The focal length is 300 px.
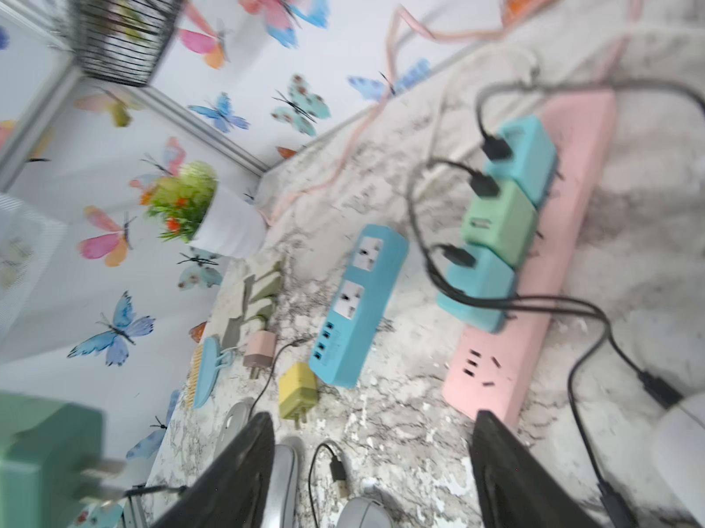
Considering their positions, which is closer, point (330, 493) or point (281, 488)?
point (330, 493)

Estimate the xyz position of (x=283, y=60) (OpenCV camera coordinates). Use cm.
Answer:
(-11.4, -31.9, 49.8)

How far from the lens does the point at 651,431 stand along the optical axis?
5.65 inches

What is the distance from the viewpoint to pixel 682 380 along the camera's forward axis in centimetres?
14.2

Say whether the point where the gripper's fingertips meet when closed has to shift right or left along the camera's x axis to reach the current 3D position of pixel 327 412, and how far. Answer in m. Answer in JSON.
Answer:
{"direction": "left", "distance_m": 0.030}

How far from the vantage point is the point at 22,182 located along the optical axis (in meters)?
0.562

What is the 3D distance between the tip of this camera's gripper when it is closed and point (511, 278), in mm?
132

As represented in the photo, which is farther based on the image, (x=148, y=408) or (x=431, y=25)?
(x=148, y=408)

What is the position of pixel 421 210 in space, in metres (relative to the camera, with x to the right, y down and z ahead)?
(0.075, -0.054, 0.316)

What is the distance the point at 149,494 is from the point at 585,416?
734 millimetres

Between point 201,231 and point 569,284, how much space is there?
53.9cm

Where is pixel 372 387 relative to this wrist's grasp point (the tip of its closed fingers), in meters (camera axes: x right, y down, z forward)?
(0.016, 0.059, 0.186)

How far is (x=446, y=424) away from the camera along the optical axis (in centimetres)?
21.9

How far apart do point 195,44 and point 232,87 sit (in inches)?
3.29

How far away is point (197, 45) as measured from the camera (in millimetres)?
525

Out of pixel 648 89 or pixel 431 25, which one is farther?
pixel 431 25

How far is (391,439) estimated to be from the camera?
0.248 meters

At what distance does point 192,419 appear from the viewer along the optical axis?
55.3 cm

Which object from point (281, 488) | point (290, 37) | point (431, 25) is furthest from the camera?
point (290, 37)

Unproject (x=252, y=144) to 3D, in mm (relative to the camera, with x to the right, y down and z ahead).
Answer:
(-249, -278, 748)

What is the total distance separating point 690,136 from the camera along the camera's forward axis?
0.172m

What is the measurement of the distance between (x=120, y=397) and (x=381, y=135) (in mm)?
715

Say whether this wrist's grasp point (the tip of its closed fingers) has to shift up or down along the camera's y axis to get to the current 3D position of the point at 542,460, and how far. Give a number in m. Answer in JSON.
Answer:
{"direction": "down", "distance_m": 0.058}

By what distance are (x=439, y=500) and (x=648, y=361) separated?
153 millimetres

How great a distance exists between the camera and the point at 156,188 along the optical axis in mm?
522

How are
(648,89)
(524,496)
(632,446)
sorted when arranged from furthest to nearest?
(648,89) > (632,446) > (524,496)

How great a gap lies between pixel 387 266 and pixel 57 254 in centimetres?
67.0
